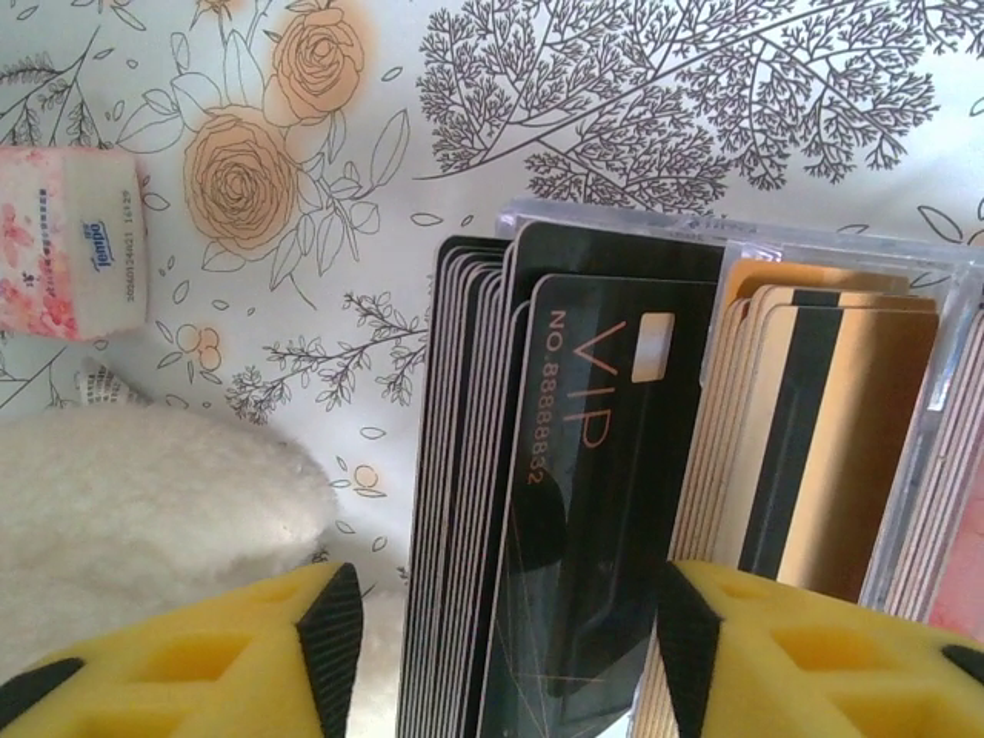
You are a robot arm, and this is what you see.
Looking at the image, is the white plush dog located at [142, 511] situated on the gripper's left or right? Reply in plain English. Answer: Relative to the end effector, the white plush dog located at [142, 511] falls on the left.
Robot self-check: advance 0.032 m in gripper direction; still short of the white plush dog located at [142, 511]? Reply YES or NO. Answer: YES
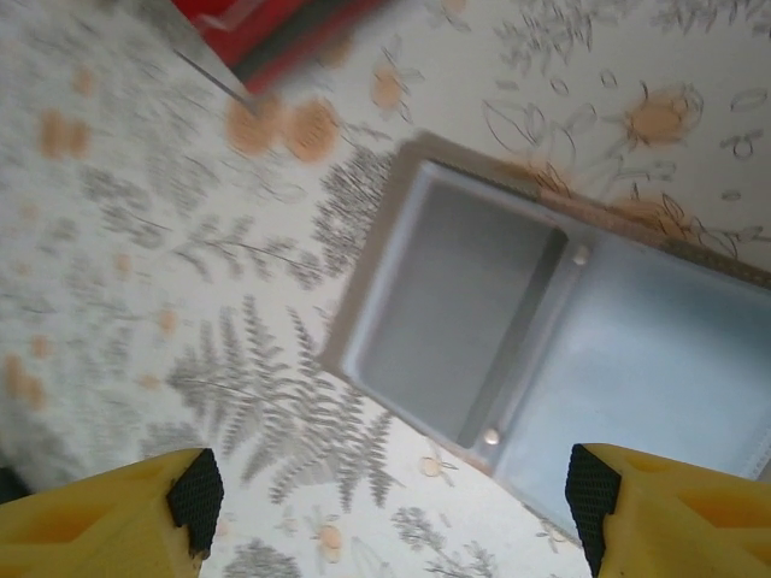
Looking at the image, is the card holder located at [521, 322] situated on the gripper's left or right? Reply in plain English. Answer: Relative to the end effector, the card holder located at [521, 322] falls on the right.
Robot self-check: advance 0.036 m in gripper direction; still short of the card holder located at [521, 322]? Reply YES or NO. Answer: YES
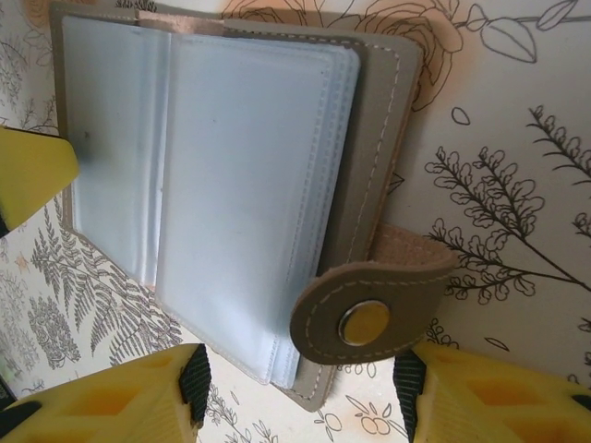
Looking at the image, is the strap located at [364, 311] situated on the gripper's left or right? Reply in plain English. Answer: Relative to the end effector, the strap located at [364, 311] falls on the right.
